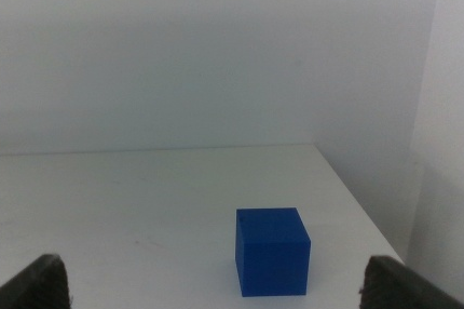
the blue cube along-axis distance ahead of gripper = 217 mm
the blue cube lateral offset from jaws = right: 55 mm
